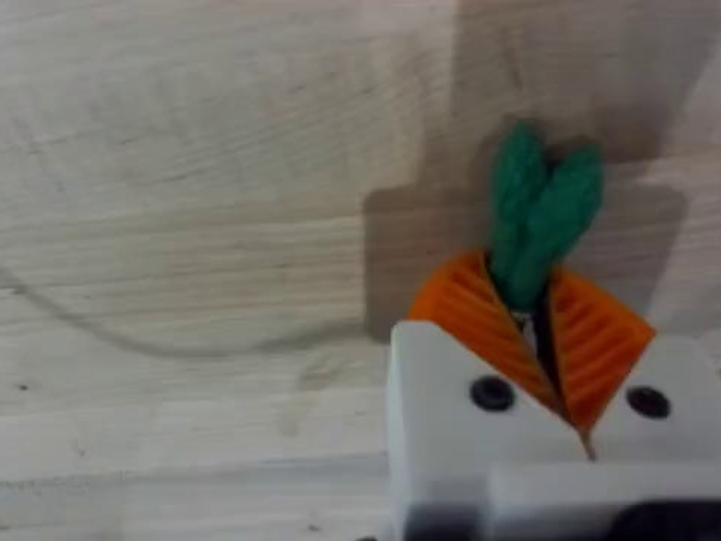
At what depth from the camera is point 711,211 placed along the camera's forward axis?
0.181 meters

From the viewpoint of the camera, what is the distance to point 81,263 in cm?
19.5

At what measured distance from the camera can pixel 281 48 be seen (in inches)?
6.14

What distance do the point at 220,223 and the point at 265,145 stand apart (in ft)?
0.107

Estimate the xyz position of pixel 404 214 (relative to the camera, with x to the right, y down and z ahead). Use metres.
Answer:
(0.015, -0.019, 0.182)

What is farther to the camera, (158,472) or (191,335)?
(158,472)

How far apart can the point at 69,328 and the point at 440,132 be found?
0.155 m

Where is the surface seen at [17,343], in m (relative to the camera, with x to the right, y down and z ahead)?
(-0.132, 0.028, 0.214)

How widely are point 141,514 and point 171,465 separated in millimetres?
40

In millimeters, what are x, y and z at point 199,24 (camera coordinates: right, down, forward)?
(-45, -68, 153)

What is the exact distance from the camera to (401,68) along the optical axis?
0.158 m

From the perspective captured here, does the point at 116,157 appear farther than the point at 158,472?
No

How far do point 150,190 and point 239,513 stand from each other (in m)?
0.165

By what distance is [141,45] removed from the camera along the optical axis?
0.515 feet

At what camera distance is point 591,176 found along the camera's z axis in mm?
170

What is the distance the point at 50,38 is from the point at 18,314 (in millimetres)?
104

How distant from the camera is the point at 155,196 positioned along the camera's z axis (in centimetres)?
18.1

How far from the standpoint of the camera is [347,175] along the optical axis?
17.5 cm

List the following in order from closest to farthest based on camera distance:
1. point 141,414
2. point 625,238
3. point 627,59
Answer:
point 627,59
point 625,238
point 141,414

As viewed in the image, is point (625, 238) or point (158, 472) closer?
point (625, 238)

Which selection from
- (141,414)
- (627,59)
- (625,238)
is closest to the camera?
(627,59)

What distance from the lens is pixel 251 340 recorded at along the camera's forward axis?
211 millimetres

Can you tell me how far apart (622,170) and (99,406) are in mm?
219
